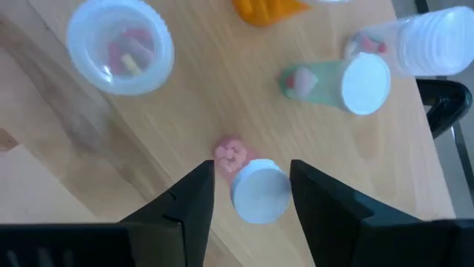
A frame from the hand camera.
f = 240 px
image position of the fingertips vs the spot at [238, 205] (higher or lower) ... higher
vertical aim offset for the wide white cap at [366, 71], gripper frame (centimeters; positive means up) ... +4.5
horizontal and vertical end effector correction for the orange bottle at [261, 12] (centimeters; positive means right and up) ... [+0.3, +7.2]
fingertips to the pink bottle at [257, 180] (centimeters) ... 1.1
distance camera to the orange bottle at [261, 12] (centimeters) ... 13.5
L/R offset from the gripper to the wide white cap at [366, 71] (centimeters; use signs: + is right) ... +4.4
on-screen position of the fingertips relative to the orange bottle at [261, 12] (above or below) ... below
